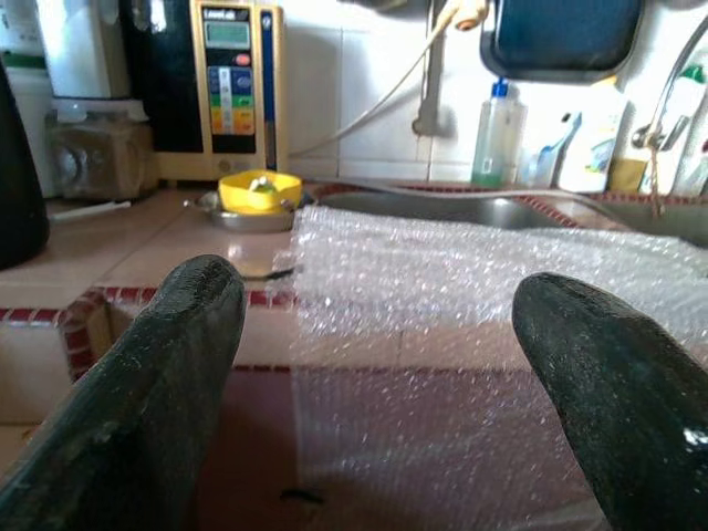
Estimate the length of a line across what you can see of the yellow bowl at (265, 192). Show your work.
Real size ≈ 10.6 cm
Edge pixels: (219, 192), (301, 192)
Apparent size = 301 - 219 = 82 px
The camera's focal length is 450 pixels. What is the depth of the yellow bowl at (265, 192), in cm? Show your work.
Distance from the camera = focal length * real size / apparent size = 450 * 10.6 / 82 = 58.2 cm
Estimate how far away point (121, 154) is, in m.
0.635
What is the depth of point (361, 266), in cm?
43.8
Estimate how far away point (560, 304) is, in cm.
8.5
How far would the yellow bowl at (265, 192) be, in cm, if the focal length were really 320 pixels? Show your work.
Distance from the camera = focal length * real size / apparent size = 320 * 10.6 / 82 = 41.4 cm
